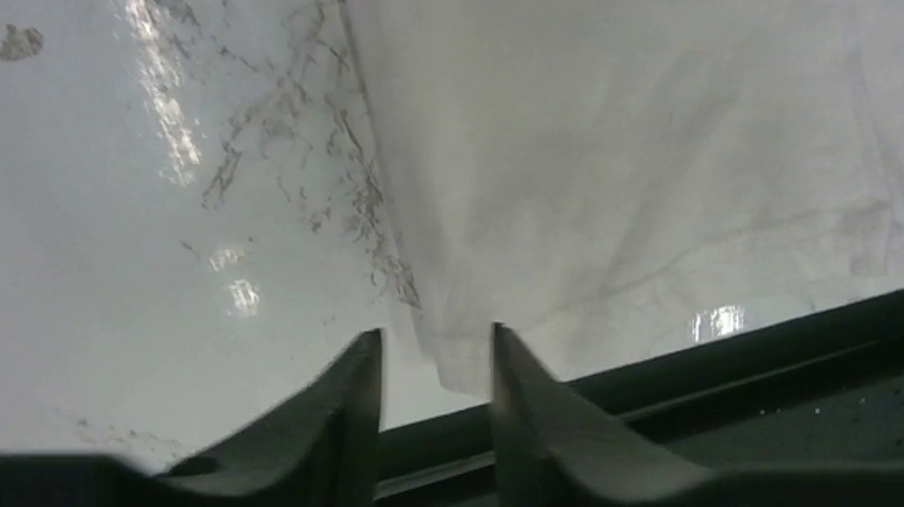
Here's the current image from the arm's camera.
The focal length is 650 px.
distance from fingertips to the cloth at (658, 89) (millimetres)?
About 101 mm.
